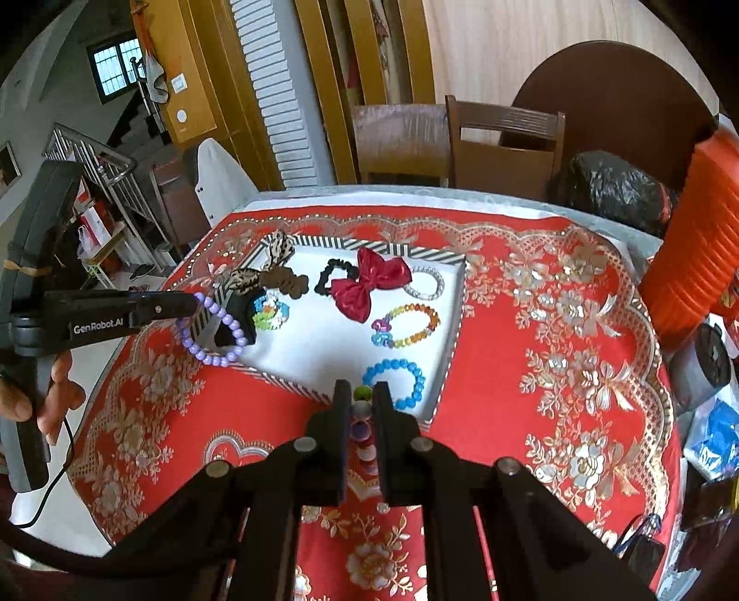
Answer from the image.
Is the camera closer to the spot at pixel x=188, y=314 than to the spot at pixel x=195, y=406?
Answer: yes
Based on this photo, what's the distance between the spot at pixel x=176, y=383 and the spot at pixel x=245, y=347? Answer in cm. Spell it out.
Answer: twelve centimetres
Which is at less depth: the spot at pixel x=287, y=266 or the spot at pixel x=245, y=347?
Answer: the spot at pixel x=245, y=347
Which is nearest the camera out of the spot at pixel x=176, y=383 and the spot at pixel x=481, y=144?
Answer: the spot at pixel x=176, y=383
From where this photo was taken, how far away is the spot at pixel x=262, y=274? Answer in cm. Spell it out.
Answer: thirty-nine centimetres
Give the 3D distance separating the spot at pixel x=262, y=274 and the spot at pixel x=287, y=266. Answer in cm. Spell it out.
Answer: four centimetres
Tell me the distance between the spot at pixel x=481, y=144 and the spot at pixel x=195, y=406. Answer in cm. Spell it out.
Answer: ninety-five centimetres
